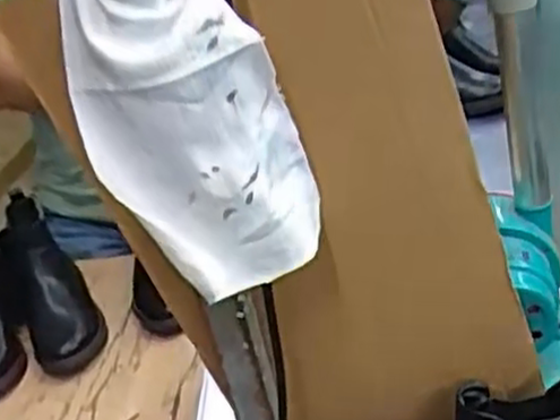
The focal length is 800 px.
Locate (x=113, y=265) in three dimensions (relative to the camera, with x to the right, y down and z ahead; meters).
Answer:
(-0.264, 0.091, 1.342)

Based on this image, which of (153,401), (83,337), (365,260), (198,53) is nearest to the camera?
(198,53)

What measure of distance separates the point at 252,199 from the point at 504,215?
0.35m

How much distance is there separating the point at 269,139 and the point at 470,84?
1.03 meters

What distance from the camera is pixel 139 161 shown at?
1.582 feet

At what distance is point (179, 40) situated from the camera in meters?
0.45

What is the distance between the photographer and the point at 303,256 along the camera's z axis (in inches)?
20.29

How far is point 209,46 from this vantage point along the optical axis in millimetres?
445

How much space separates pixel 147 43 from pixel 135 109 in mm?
38

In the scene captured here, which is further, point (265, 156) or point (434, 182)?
point (434, 182)

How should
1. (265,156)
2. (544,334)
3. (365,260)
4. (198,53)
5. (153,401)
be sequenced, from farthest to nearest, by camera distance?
(153,401) > (365,260) > (544,334) > (265,156) > (198,53)

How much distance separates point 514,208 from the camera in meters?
0.74

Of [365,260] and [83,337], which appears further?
[83,337]

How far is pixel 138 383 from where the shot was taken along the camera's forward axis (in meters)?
1.07

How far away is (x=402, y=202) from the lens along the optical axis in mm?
758

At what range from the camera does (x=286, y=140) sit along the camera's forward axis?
506mm

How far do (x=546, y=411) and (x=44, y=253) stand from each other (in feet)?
2.69

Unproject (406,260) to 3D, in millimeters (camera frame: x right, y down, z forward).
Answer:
(129, 52, 807)

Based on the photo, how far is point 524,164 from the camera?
2.504 feet

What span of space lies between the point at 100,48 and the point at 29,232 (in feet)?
2.56

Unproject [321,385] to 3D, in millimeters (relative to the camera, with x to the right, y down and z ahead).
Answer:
(34, 145, 653)

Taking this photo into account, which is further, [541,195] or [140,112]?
[541,195]

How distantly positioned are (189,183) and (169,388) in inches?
24.07
